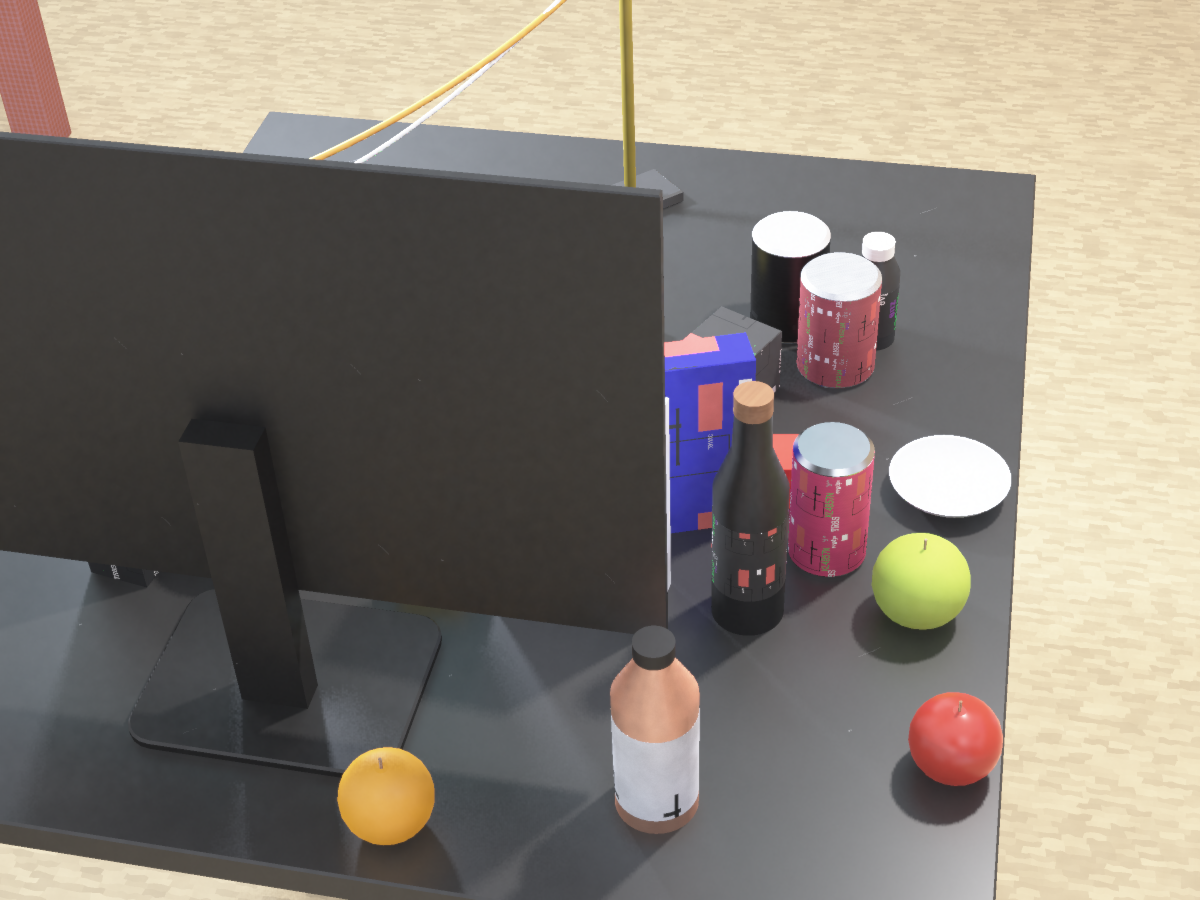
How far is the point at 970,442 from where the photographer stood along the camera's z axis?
1624 mm

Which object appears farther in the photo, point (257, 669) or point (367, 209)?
point (257, 669)

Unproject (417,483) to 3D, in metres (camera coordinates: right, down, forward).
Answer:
(-0.128, 0.023, 1.276)

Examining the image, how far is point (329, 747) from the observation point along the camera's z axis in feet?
4.588

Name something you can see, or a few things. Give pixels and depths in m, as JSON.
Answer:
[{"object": "can", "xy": [783, 267], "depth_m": 1.708}, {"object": "bowl", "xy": [950, 476], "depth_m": 1.615}]

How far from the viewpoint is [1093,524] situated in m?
2.801

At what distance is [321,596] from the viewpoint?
5.034 feet

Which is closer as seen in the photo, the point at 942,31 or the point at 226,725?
the point at 226,725

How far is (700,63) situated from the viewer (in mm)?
3903

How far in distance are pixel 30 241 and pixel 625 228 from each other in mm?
406

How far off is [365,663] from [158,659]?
0.174 m

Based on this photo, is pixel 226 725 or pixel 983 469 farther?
pixel 983 469

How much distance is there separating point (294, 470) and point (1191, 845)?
1525 millimetres

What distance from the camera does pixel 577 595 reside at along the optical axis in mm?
1317

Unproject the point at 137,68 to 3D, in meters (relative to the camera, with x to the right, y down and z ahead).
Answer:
(-1.008, -0.832, 3.968)

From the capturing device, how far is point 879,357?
1.751 meters

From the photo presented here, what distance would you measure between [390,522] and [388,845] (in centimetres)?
24.1

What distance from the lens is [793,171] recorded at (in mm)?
2001
